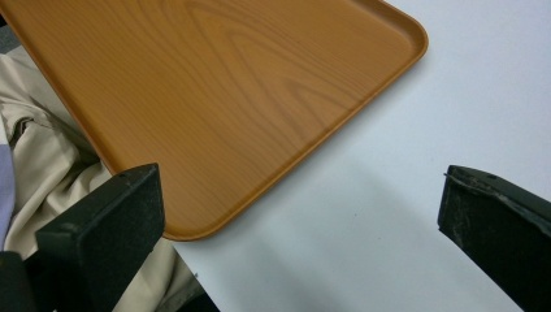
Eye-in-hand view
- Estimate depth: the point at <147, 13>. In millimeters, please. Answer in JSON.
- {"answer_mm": 275}
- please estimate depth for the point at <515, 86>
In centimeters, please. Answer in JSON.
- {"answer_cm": 22.1}
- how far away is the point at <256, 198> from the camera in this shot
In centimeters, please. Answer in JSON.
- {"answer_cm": 17.9}
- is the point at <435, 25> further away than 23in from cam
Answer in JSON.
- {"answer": false}
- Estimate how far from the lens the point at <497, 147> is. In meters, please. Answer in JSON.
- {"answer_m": 0.197}
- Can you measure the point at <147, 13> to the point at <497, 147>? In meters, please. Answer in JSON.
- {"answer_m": 0.321}
